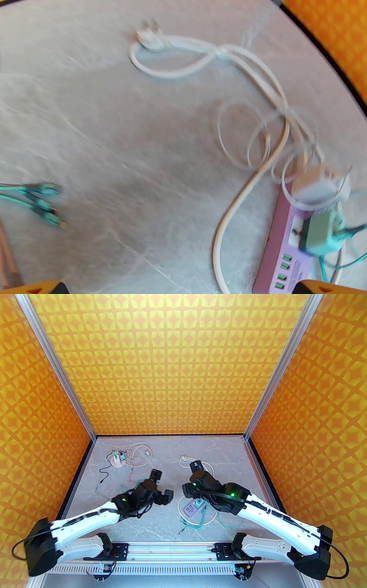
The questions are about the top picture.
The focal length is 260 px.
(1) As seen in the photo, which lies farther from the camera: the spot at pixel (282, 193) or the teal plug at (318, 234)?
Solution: The spot at pixel (282, 193) is the farther one.
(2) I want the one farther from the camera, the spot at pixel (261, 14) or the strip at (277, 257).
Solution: The spot at pixel (261, 14), it's more distant.
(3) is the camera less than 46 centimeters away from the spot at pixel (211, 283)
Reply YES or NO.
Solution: YES
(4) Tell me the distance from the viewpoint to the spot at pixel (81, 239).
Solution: 21.7 centimeters from the camera.
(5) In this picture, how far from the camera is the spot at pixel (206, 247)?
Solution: It's about 24.8 centimeters away.
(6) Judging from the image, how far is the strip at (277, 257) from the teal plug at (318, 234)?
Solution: ~4.9 centimeters
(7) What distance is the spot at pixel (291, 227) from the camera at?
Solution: 25.3 centimeters or so.
